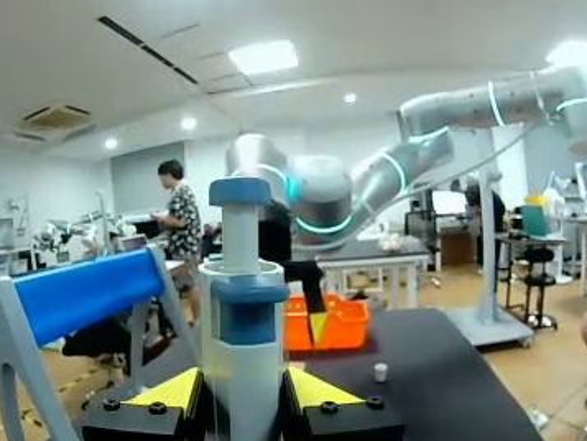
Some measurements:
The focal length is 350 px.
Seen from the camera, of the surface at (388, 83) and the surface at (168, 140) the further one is the surface at (168, 140).
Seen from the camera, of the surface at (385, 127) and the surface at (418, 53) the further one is the surface at (385, 127).
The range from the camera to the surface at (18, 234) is 3.82 metres.
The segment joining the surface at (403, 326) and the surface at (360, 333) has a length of 0.16 metres.
